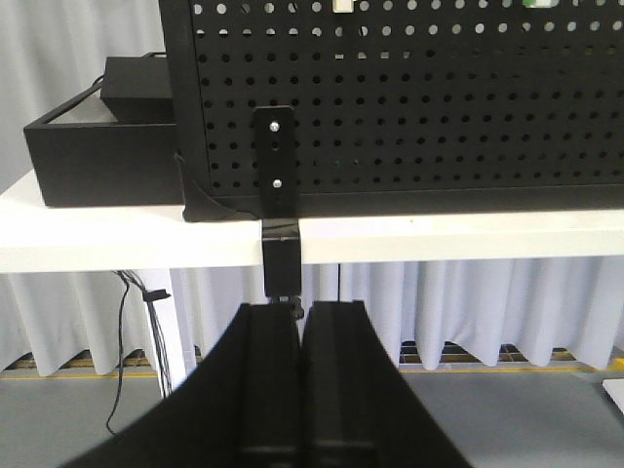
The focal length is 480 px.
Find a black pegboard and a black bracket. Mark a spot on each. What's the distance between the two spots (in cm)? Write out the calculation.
Black pegboard: pixel (432, 95), depth ≈ 35.1 cm
Black bracket: pixel (274, 122), depth ≈ 35.5 cm
Offset across the image ≈ 11.7 cm
Depth offset = 35.5 - 35.1 = 0.4 cm
Distance = √(offset across the image² + depth offset²) = √(11.7² + 0.4²) = 11.7 cm
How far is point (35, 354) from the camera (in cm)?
132.0
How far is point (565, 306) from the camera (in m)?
1.319
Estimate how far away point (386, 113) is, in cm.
35.6
